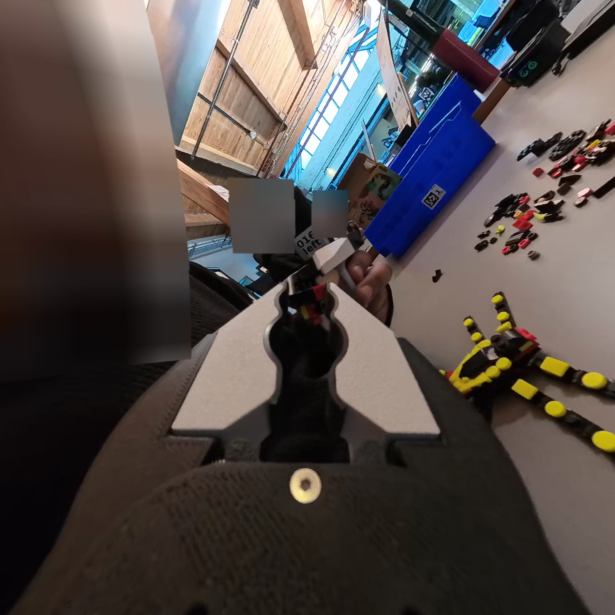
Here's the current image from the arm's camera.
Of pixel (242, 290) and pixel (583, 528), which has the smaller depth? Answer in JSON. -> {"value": "pixel (583, 528)"}
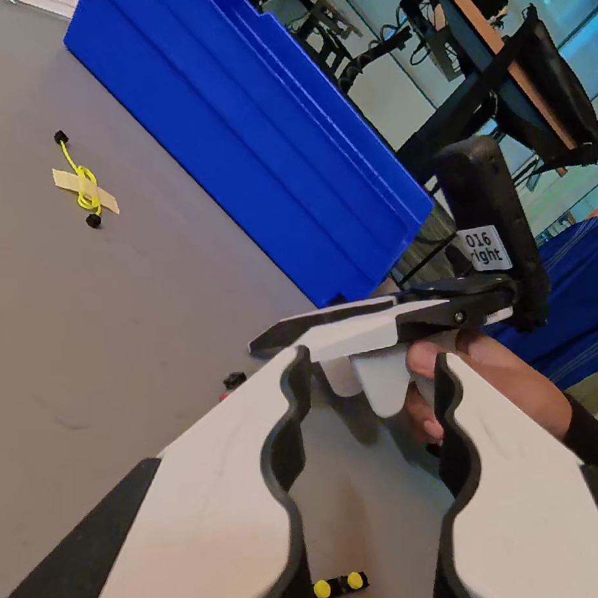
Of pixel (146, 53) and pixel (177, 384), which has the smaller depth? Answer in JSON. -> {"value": "pixel (177, 384)"}
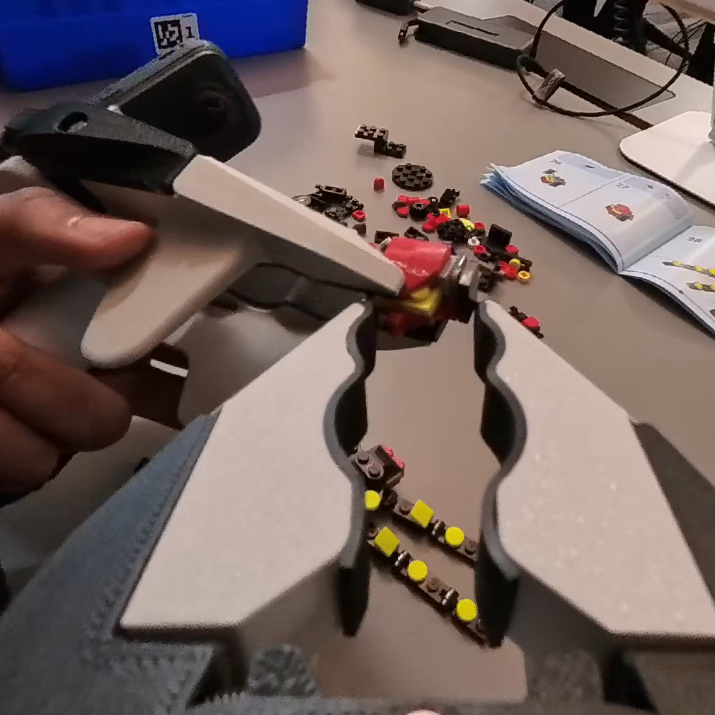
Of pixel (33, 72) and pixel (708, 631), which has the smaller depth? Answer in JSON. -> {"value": "pixel (708, 631)"}
